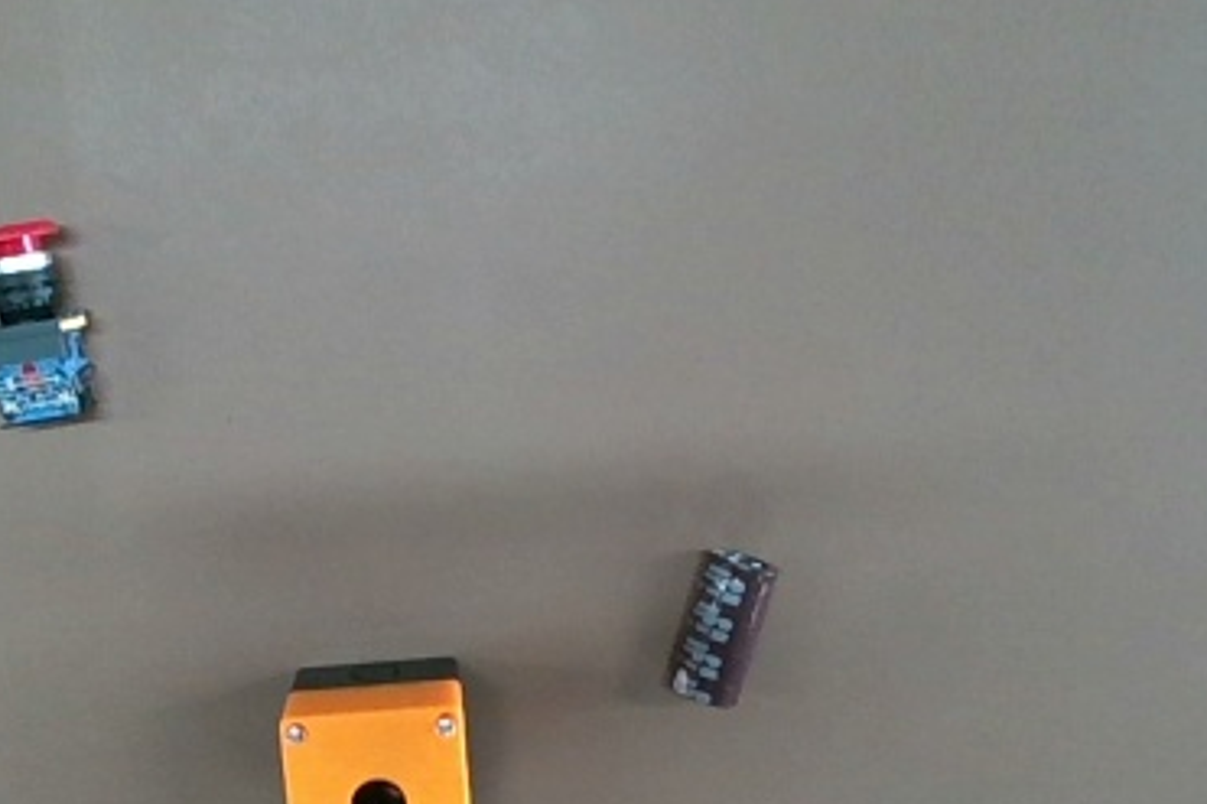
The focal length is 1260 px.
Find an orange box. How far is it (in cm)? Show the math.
Position in the image: (372, 730)
Edge pixels: (283, 785), (468, 773)
Apparent size = √((468 - 283)² + (785 - 773)²) = 185 px
Actual size ≈ 7.3 cm
Distance from the camera = focal length × actual size / apparent size = 1260 × 7.3 / 185 = 49.7 cm
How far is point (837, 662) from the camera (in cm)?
55.4
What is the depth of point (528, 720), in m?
0.558
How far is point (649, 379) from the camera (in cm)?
52.6
